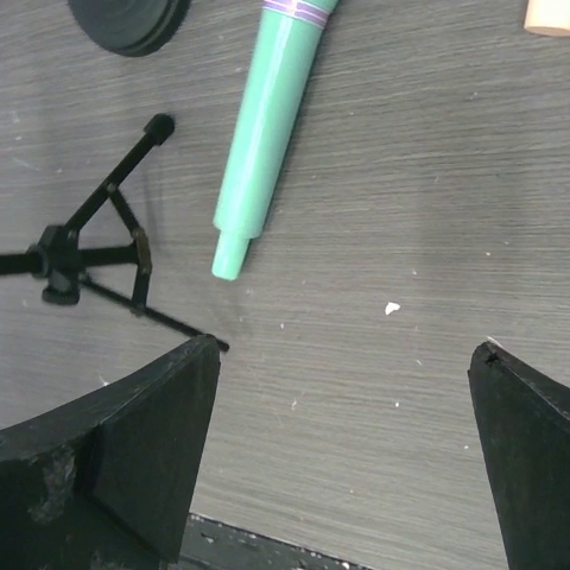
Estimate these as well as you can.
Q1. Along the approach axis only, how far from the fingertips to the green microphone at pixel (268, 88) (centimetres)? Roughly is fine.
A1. 19 centimetres.

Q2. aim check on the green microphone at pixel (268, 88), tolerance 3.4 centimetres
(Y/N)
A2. N.

